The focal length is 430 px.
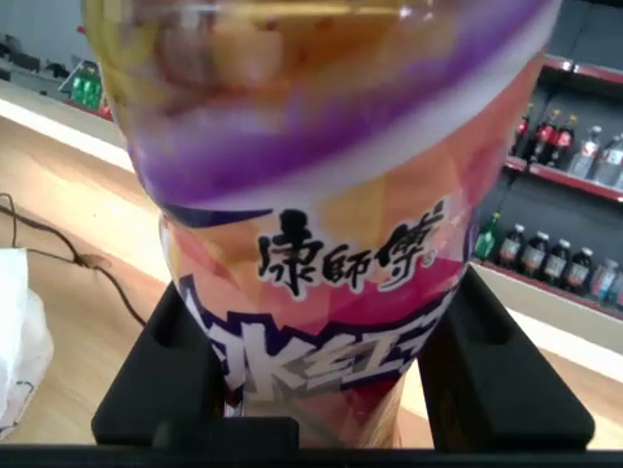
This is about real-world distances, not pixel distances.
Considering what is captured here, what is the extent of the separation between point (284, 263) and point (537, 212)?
6.687 ft

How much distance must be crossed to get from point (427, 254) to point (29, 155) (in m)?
0.744

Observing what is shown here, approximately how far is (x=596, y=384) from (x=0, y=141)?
86.0cm

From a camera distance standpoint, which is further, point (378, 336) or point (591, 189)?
point (591, 189)

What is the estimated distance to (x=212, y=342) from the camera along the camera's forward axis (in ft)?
0.257

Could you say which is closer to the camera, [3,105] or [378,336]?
[378,336]

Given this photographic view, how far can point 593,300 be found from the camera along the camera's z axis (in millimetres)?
1647

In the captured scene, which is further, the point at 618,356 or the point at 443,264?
the point at 618,356

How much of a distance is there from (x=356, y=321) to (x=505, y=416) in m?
0.027

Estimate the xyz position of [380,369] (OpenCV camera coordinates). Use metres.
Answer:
(0.013, 0.026, 0.081)

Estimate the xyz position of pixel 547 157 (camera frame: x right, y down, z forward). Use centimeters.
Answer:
(95.8, -30.8, 178.6)

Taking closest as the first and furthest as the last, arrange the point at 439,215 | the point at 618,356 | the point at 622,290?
1. the point at 439,215
2. the point at 618,356
3. the point at 622,290

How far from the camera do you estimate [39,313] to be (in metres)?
0.358

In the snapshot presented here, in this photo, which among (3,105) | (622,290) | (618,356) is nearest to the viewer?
(618,356)

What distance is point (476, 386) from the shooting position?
0.073 metres

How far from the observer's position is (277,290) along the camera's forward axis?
0.212 ft

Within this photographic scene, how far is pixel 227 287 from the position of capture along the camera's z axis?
66mm

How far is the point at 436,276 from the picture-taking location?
71 mm

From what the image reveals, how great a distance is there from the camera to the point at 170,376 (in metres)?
0.074

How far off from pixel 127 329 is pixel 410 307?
449mm

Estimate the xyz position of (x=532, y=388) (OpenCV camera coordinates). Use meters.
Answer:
(0.037, 0.026, 0.073)

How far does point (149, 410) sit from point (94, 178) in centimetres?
61.9

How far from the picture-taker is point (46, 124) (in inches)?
19.52
